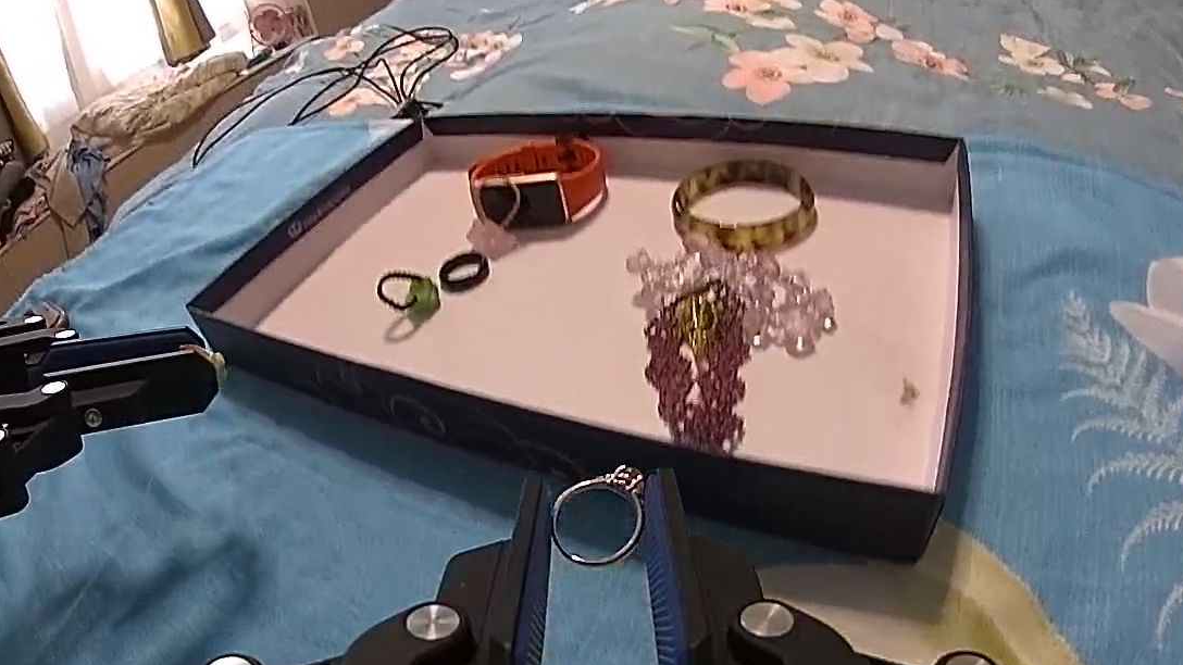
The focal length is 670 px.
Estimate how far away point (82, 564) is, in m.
0.20
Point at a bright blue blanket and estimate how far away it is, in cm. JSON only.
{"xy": [1147, 455], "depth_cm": 15.0}
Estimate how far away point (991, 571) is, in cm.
14.2
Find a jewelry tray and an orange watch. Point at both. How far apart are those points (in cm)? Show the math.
Jewelry tray: pixel (525, 367), depth: about 23.5 cm
Orange watch: pixel (544, 180), depth: about 28.9 cm
Gap in the image plane: about 7.9 cm
Depth gap = 28.9 - 23.5 = 5.4 cm
Straight-line distance = sqrt(gap in the image plane^2 + depth gap^2) = sqrt(7.9^2 + 5.4^2) = 9.6 cm
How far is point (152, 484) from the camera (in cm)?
22.2
